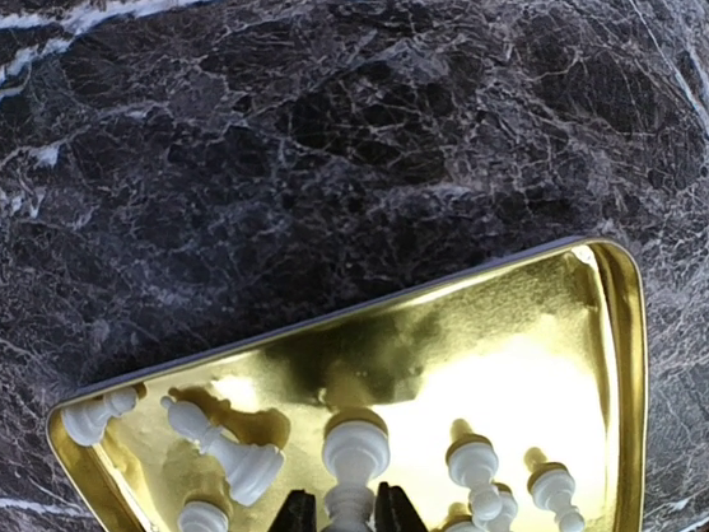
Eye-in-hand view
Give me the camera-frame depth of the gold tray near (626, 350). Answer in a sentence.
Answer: Relative to the camera, the gold tray near (626, 350) sits at a depth of 10.8 cm.
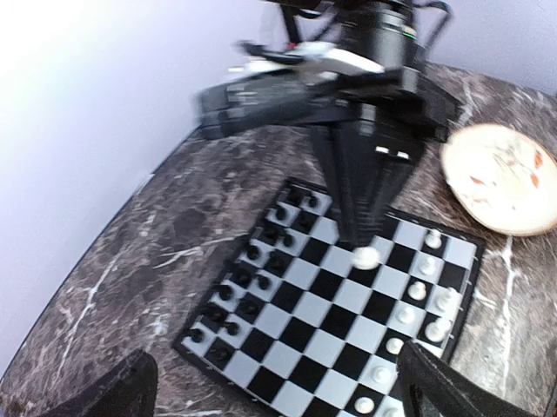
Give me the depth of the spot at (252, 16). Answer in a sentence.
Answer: Relative to the camera, the spot at (252, 16) sits at a depth of 66.5 cm.
